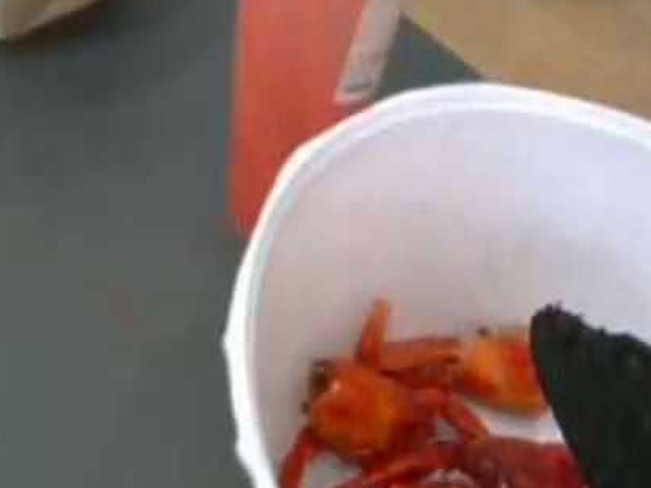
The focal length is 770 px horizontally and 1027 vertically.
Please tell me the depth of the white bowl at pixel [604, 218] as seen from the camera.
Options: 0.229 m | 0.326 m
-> 0.326 m
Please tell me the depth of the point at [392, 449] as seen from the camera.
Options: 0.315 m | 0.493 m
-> 0.315 m
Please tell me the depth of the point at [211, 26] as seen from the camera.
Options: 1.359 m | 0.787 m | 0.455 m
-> 0.455 m
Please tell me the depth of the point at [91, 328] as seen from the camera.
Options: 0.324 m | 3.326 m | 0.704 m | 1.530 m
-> 0.324 m
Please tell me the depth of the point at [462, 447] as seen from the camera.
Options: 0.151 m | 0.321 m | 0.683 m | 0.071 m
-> 0.321 m
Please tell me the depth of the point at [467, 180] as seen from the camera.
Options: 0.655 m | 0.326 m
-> 0.326 m
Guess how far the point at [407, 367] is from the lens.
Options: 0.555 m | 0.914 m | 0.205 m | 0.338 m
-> 0.338 m
